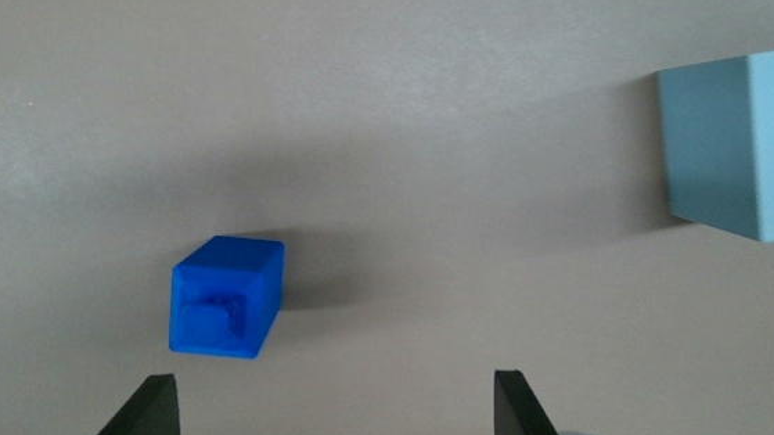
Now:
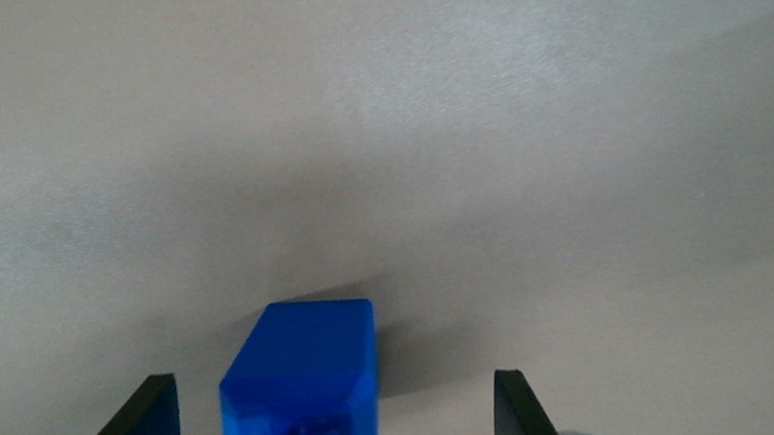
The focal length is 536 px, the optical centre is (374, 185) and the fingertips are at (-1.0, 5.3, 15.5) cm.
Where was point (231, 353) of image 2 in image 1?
[185, 255]
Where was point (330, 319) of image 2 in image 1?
[252, 249]
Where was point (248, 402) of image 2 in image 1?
[188, 279]
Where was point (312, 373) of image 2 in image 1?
[229, 271]
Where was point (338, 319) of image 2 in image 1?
[258, 249]
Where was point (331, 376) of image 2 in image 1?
[240, 273]
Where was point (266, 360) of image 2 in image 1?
[203, 262]
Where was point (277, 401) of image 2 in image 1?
[205, 281]
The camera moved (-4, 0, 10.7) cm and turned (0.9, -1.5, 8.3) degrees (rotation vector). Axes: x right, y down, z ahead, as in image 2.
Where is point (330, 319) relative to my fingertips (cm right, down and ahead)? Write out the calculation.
Match in image 1: (252, 249)
Lens distortion: small
Without the rotation = (252, 249) rotated by (-0.9, 1.5, -8.3) degrees = (277, 273)
Disparity in x = 277 - 330 = -53 px
Pixels from centre = 277 - 374 = -97 px
Depth = (focal length * move right - pixels from centre * move ahead) / disparity = (536 * (-4) - (-97) * 10.7) / (-53) = (-2144 - (-1037.9)) / (-53) = -1106.1 / (-53) = 20.9 cm
Right of the camera = (x - centre x) * depth / focal length = (330 - 374) * 20.9 / 536 = -1.7 cm
Down from the camera = (y - centre y) * depth / focal length = (319 - 185) * 20.9 / 536 = 5.2 cm
Offset = (right, down, depth) - fingertips = (-1.7, 5.2, 20.9) - (-1.0, 5.3, 15.5) = (-0.7, -0.1, 5.4) cm
If I closed now, would that point be between the fingertips? no
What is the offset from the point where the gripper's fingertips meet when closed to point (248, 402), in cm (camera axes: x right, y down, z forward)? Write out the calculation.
Match in image 1: (188, 279)
Lens distortion: small
Without the rotation = (188, 279) rotated by (-0.9, 1.5, -8.3) degrees = (219, 312)
Disparity in y = 312 - 402 = -90 px
Pixels from centre = 312 - 185 = 127 px
Depth = (focal length * move down - pixels from centre * move ahead) / disparity = (536 * 0 - 127 * 10.7) / (-90) = (0 - 1358.9) / (-90) = -1358.9 / (-90) = 15.1 cm
Right of the camera = (x - centre x) * depth / focal length = (248 - 374) * 15.1 / 536 = -3.5 cm
Down from the camera = (y - centre y) * depth / focal length = (402 - 185) * 15.1 / 536 = 6.1 cm
Offset = (right, down, depth) - fingertips = (-3.5, 6.1, 15.1) - (-1.0, 5.3, 15.5) = (-2.5, 0.8, -0.4) cm
If I closed now, would that point be between the fingertips? maybe
